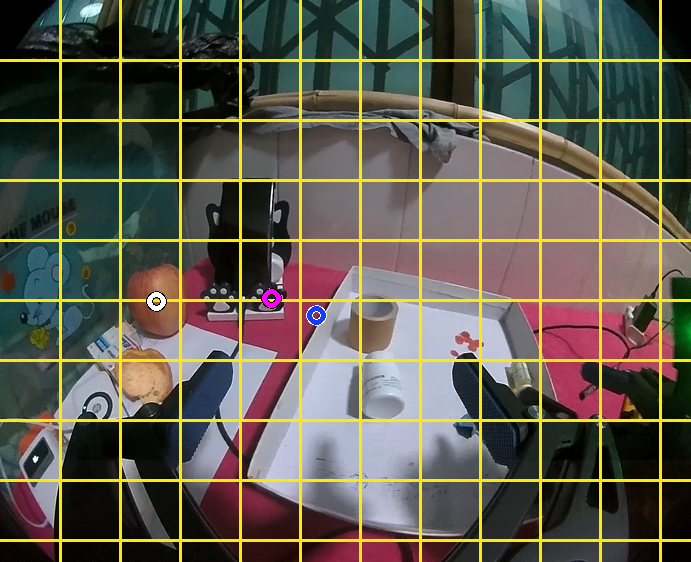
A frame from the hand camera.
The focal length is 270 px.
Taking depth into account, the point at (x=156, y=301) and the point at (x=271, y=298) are 5.4 in apart.
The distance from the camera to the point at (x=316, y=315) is 13.5 in.
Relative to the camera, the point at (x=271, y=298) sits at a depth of 12.3 in.
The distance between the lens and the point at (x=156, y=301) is 9.5 in.
